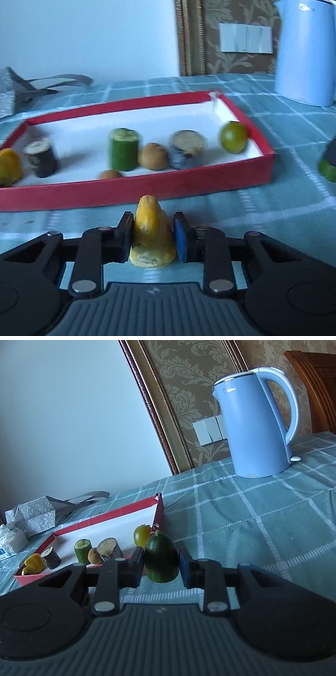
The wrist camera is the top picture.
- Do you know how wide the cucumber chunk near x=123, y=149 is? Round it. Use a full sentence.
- The width across the cucumber chunk near x=123, y=149 works out to 3cm.
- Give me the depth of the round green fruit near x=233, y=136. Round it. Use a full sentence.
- Relative to the camera, the round green fruit near x=233, y=136 sits at a depth of 24cm.
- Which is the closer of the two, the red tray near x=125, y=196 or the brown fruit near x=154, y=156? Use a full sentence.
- Comparing how far the red tray near x=125, y=196 and the brown fruit near x=154, y=156 are from the camera, the nearer is the red tray.
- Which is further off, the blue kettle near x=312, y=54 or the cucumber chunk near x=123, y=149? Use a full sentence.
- Between the cucumber chunk near x=123, y=149 and the blue kettle near x=312, y=54, the one that lies farther from the camera is the blue kettle.
